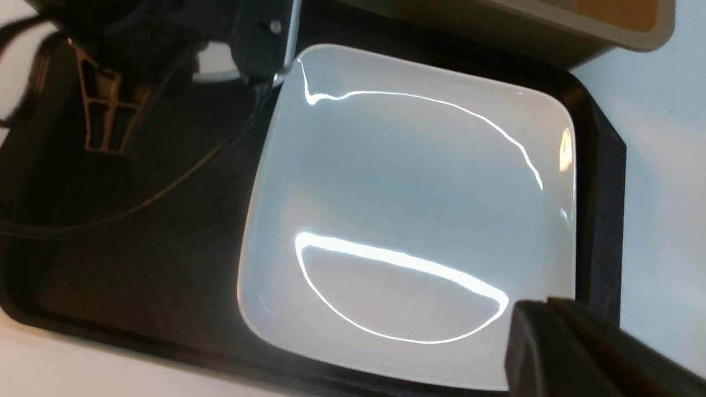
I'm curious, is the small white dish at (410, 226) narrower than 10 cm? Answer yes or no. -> no
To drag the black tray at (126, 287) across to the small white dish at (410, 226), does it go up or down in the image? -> up
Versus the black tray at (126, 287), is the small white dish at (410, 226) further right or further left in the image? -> right
